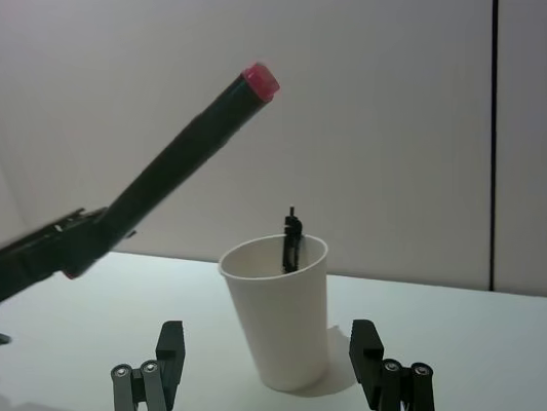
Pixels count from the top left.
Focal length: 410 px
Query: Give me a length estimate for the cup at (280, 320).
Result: 13.0 cm
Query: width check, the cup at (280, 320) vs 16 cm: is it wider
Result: no
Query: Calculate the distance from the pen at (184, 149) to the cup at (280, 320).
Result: 17.9 cm
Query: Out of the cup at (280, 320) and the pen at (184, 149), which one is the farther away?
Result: the cup
